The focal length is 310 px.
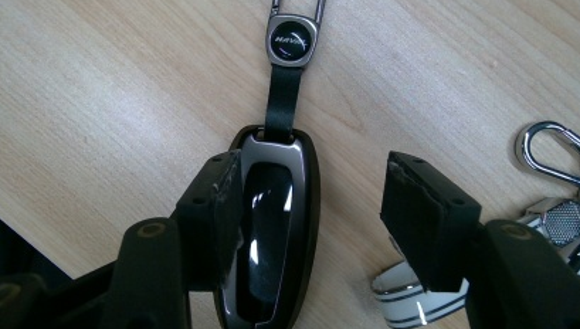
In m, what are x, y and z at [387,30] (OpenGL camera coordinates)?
(0.041, 0.056, -0.128)

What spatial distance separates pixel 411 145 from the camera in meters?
0.13

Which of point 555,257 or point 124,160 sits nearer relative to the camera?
point 555,257

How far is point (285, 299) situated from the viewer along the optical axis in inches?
4.62

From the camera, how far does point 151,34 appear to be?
0.13m

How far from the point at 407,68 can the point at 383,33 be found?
1.8cm

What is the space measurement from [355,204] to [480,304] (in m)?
0.07

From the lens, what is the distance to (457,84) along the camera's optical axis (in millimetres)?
129

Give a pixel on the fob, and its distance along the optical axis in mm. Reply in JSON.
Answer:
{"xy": [271, 236], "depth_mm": 116}

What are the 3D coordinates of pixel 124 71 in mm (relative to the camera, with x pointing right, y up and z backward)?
(-71, 40, -130)

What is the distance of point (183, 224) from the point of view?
70 millimetres

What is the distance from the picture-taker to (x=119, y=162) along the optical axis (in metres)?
0.13

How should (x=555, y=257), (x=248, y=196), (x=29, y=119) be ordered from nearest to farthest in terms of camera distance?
(x=555, y=257), (x=248, y=196), (x=29, y=119)

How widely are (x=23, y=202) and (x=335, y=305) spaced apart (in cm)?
14.4

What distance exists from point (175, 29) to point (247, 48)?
1.25 inches

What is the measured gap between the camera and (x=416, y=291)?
11.4 centimetres

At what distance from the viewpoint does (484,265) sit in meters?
0.07

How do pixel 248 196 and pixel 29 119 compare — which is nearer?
pixel 248 196
